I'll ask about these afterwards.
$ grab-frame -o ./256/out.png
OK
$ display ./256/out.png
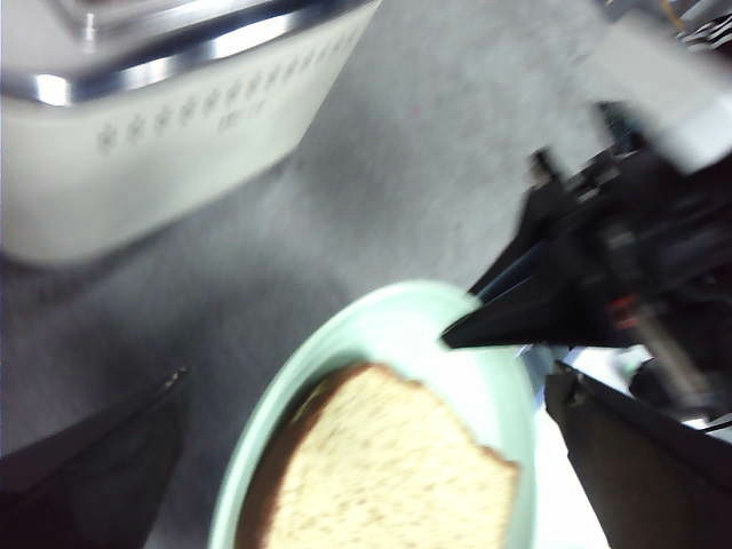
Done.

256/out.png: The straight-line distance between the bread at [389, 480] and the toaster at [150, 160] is 20 centimetres.
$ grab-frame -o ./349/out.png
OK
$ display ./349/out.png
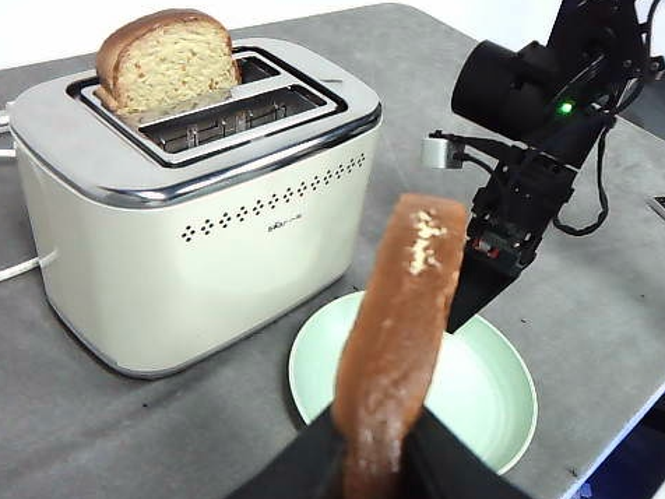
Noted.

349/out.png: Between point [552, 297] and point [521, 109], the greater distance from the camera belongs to point [552, 297].
